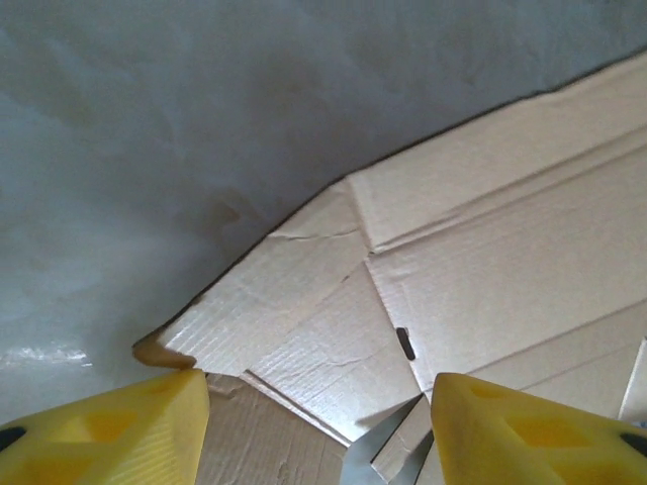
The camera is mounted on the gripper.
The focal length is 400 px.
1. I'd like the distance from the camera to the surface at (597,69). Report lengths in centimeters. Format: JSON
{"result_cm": 28.3}
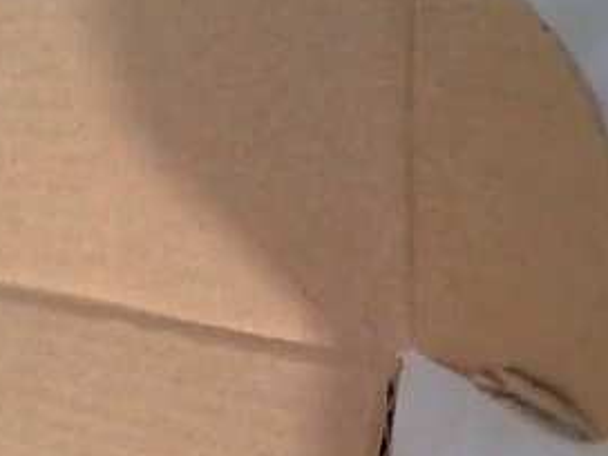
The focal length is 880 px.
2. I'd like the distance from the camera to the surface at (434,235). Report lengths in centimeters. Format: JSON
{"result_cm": 10.3}
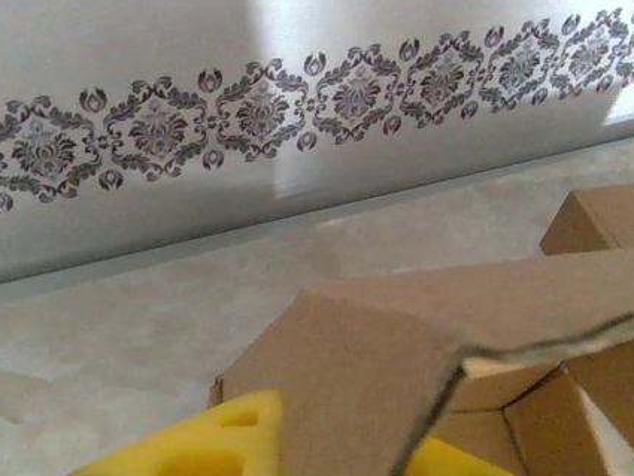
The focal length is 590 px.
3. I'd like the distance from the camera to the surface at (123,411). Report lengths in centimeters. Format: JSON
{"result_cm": 28.8}
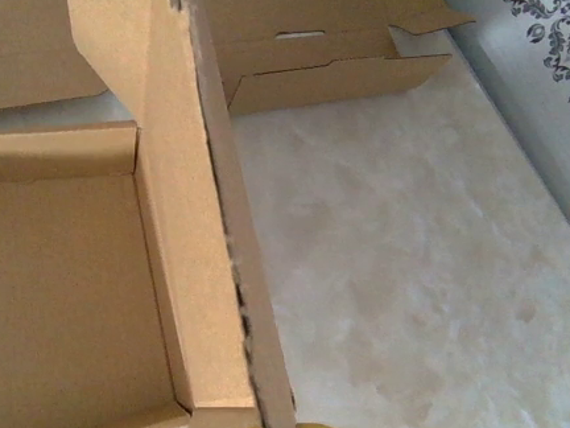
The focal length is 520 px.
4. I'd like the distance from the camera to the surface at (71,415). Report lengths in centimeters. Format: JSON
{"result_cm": 25.4}
